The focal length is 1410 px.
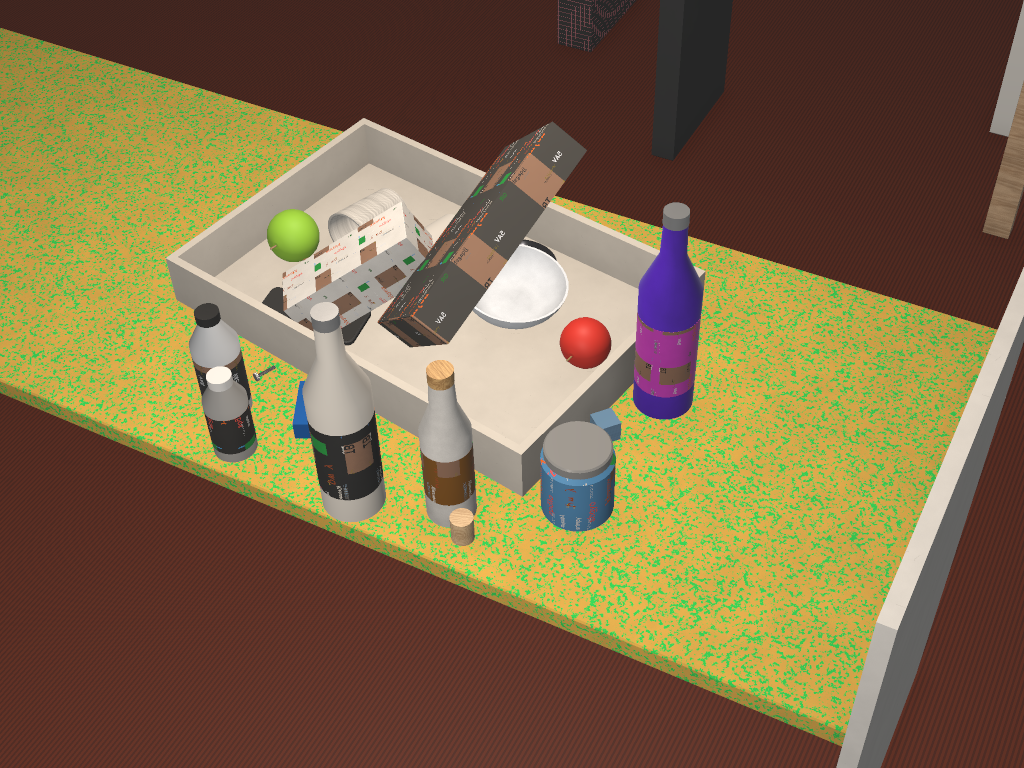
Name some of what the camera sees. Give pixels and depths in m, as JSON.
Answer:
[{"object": "jar", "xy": [577, 476], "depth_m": 1.568}, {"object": "bowl", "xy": [524, 291], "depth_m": 1.888}]

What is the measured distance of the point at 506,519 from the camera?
1655mm

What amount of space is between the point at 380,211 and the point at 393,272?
0.19 m

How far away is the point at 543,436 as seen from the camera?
165.3cm

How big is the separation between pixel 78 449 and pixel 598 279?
137.4cm

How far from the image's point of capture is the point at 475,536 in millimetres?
1638

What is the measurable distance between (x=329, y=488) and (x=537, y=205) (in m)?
0.41

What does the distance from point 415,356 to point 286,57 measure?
2.24 m

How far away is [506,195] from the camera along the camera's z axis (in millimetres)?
1630

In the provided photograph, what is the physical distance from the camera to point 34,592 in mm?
2600

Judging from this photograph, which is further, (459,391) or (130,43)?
(130,43)

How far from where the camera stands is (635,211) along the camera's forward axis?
334.8 centimetres

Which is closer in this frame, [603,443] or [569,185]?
[603,443]

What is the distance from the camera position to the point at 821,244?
3.25 m

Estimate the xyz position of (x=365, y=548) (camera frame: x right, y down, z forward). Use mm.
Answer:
(-276, 310, 2654)

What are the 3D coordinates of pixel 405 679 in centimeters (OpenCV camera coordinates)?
(-18.5, 51.5, 244.9)

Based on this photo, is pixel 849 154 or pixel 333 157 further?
pixel 849 154

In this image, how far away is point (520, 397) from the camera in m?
1.79
